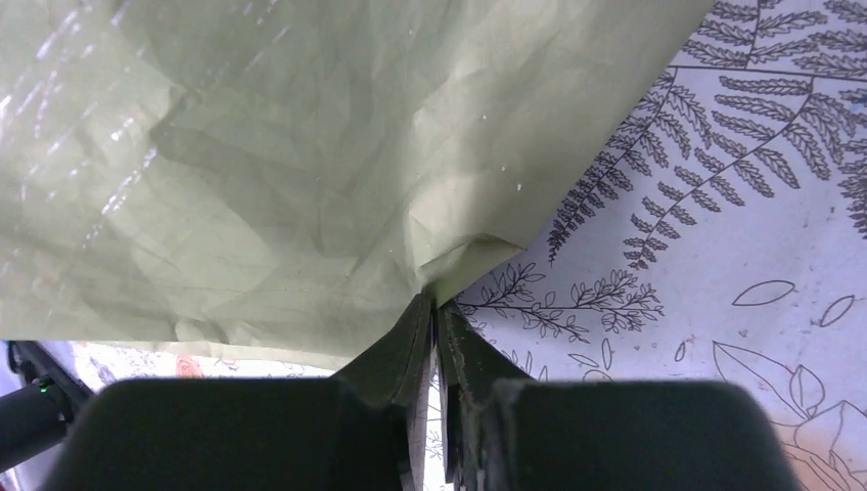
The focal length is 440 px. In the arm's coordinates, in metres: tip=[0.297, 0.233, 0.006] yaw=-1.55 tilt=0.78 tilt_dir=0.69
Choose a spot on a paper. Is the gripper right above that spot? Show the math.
Paper: at (287, 159)
Spot straight below the gripper: (441, 300)
Error right in the picture ≈ -0.068 m
Error up in the picture ≈ 0.045 m
Picture right, in the arm's axes = (cos(yaw), sin(yaw)) = (cos(-1.55), sin(-1.55)) = (0.021, -1.000)
Picture up, in the arm's axes = (-sin(yaw), cos(yaw)) = (1.000, 0.021)
Move = error right · picture right + error up · picture up = -0.068 · (0.021, -1.000) + 0.045 · (1.000, 0.021) = (0.044, 0.069) m
Goal = tip + move = (0.297, 0.233) + (0.044, 0.069) = (0.341, 0.302) m
Length of the move = √(0.044² + 0.069²) = 0.082 m
Lined up (within 0.02 m)? 0.082 ≥ 0.02, so no
